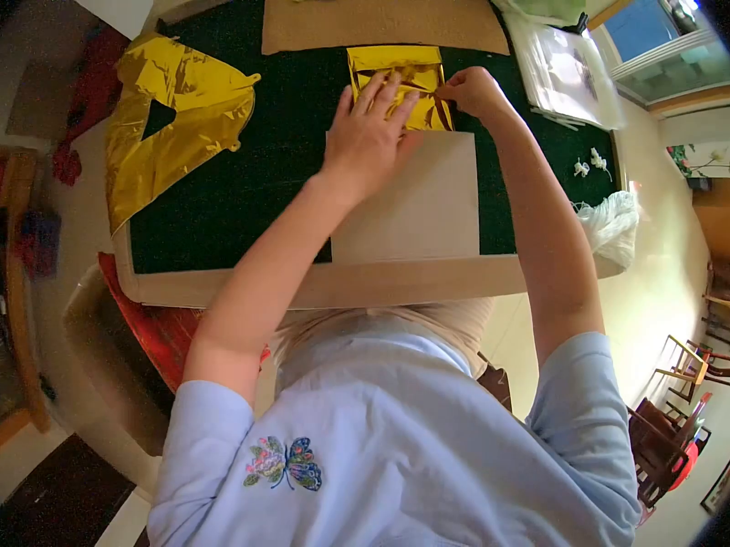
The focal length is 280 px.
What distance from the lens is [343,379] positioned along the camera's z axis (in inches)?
11.43

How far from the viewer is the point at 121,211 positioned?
0.982 ft

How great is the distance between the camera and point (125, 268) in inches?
12.34

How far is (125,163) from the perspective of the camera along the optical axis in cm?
28.8

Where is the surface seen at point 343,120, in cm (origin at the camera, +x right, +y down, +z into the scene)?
(-2.2, -16.0, 26.3)

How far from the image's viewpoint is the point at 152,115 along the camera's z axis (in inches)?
11.08

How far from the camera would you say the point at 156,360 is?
34.9 centimetres

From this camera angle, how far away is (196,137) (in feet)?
0.979

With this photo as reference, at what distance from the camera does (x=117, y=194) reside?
0.966 ft

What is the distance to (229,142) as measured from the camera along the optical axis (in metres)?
0.305

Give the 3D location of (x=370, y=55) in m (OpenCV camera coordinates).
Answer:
(0.009, -0.284, 0.284)
